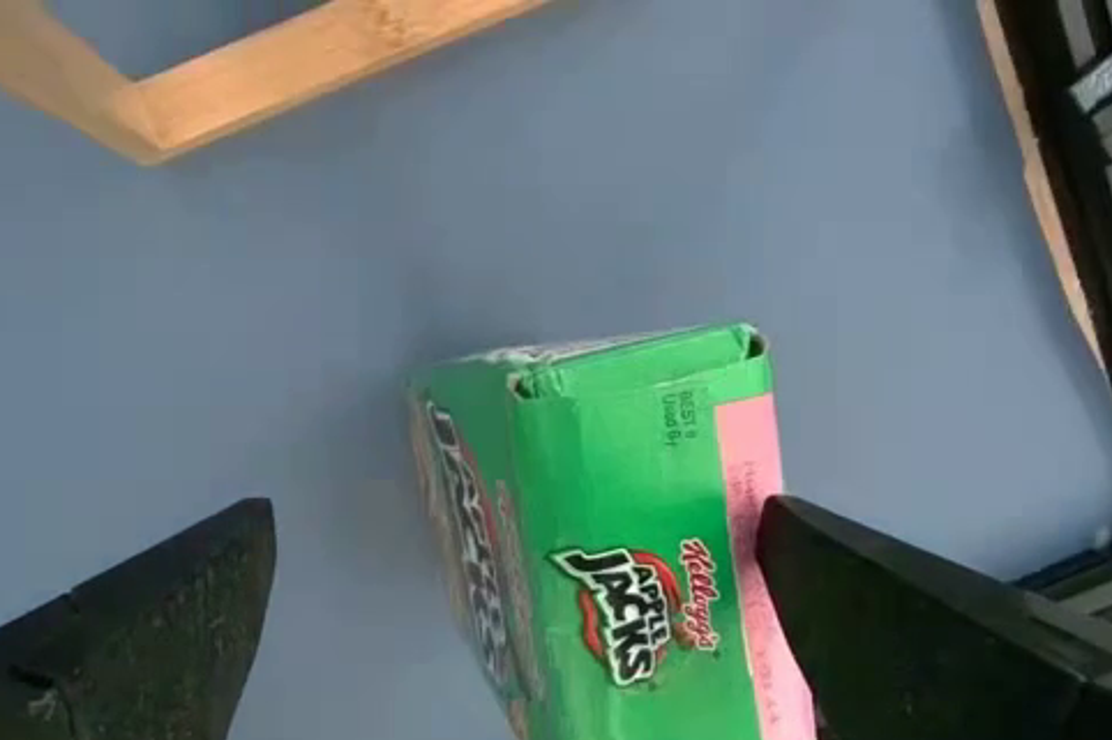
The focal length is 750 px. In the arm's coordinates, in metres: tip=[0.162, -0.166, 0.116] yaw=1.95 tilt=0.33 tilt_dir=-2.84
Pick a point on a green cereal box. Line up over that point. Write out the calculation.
Green cereal box: at (598, 457)
Where the gripper would land: (535, 540)
Error right in the image ~ 0.008 m
Error up in the image ~ 0.013 m
Image right, in the arm's axes = (cos(yaw), sin(yaw)) = (cos(1.95), sin(1.95)) = (-0.370, 0.929)
Image up, in the arm's axes = (-sin(yaw), cos(yaw)) = (-0.929, -0.370)
Move = error right * image right + error up * image up = 0.008 * (-0.370, 0.929) + 0.013 * (-0.929, -0.370) = (-0.015, 0.003) m
Target = tip + move = (0.162, -0.166) + (-0.015, 0.003) = (0.147, -0.163) m
Length of the move = sqrt((-0.015)**2 + 0.003**2) = 0.015 m
Lined up before moving (within 0.02 m)? 0.015 < 0.02, so yes
